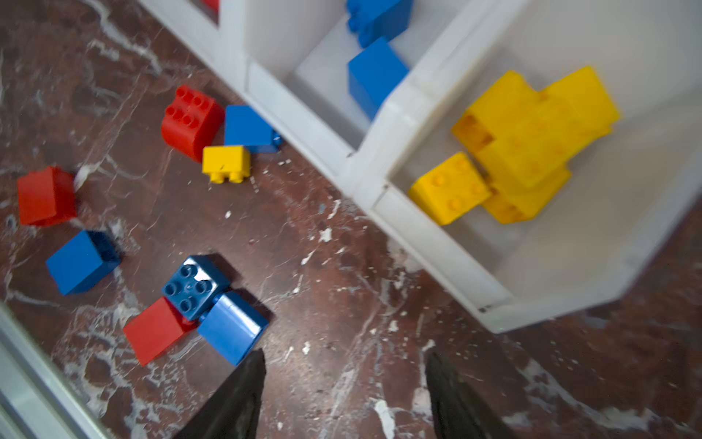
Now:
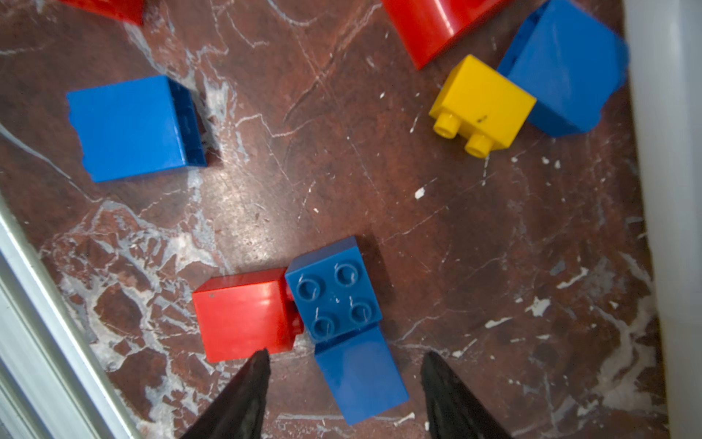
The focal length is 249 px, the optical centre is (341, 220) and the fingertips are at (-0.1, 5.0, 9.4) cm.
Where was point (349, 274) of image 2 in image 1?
[187, 269]
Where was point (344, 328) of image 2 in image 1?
[200, 302]
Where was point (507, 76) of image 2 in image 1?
[224, 145]
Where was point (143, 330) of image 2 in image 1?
[113, 376]
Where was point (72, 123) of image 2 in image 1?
[50, 275]
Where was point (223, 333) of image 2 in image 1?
[144, 343]
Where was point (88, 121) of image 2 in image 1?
[56, 268]
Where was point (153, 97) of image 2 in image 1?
[81, 241]
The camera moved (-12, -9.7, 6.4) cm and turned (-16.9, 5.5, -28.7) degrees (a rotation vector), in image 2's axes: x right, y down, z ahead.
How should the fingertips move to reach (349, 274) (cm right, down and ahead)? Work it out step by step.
In image 1: (187, 269)
Lens distortion: small
Corrected for the turn = (187, 269) rotated by (16.9, -5.5, 28.7) degrees = (160, 104)
Parallax in x = 160 − 349 = -189 px
Pixels from centre = 160 − 341 = -181 px
Depth = (focal length × move right − pixels from centre × move ahead) ÷ parallax = (249 × (-12) − (-181) × 6.4) ÷ (-189) = (-2988 − (-1158.4)) ÷ (-189) = -1829.6 ÷ (-189) = 9.7 cm
Right of the camera = (x − centre x) × depth ÷ focal length = (349 − 341) × 9.7 ÷ 249 = 0.3 cm
Down from the camera = (y − centre y) × depth ÷ focal length = (274 − 220) × 9.7 ÷ 249 = 2.1 cm
From the fingertips = (right, down, depth) − fingertips = (0.3, 2.1, 9.7) − (-0.1, 5.0, 9.4) = (0.4, -2.9, 0.3) cm
Between the fingers? no
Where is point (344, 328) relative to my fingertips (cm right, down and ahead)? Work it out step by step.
In image 1: (200, 302)
Lens distortion: small
Corrected for the turn = (200, 302) rotated by (16.9, -5.5, 28.7) degrees = (164, 145)
Parallax in y = 145 − 328 = -183 px
Pixels from centre = 145 − 220 = -75 px
Depth = (focal length × move down − pixels from centre × move ahead) ÷ parallax = (249 × (-9.7) − (-75) × 6.4) ÷ (-183) = (-2415.3 − (-480)) ÷ (-183) = -1935.3 ÷ (-183) = 10.6 cm
Right of the camera ≈ 0.1 cm
Down from the camera ≈ 4.3 cm
From the fingertips = (right, down, depth) − fingertips = (0.1, 4.3, 10.6) − (-0.1, 5.0, 9.4) = (0.2, -0.7, 1.2) cm
Between the fingers? maybe
